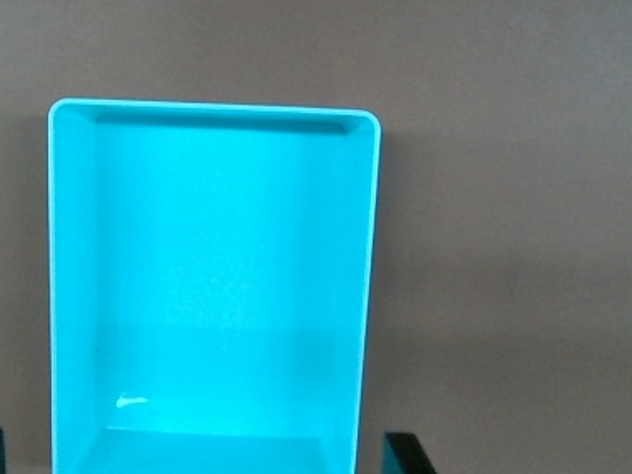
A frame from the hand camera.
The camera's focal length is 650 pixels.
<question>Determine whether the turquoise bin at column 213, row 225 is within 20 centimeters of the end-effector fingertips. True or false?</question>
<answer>False.</answer>
